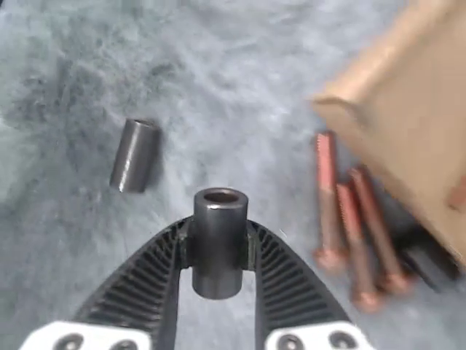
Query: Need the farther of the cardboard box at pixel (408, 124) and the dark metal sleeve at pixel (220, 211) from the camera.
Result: the cardboard box
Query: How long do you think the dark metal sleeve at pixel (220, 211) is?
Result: 0.039m
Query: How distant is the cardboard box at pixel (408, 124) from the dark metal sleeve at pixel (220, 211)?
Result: 0.120m
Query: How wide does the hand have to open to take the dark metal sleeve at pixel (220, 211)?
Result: 0.017m
